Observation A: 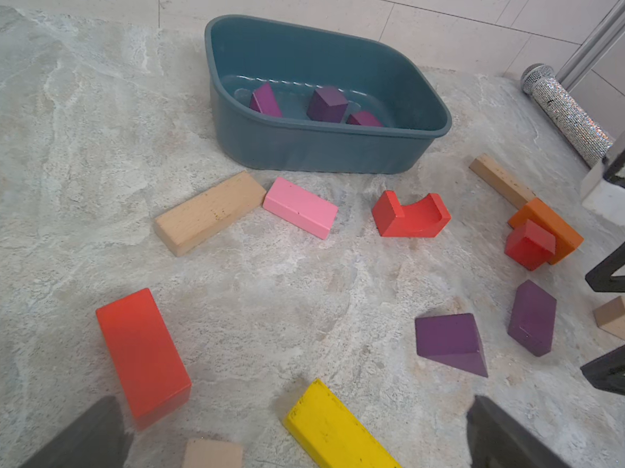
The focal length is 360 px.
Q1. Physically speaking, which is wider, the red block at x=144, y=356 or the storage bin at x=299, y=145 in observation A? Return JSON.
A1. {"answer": "storage bin"}

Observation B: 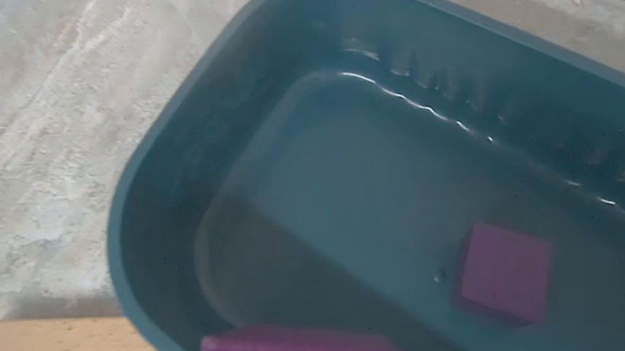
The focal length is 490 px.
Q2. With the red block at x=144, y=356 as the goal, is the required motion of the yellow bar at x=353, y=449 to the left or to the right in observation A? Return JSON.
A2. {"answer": "left"}

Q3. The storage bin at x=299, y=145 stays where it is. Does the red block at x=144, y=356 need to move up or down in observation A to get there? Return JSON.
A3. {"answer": "up"}

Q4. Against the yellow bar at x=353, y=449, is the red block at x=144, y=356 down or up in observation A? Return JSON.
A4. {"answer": "up"}

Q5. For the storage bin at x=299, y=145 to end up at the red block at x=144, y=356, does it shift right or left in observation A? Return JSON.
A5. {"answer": "left"}

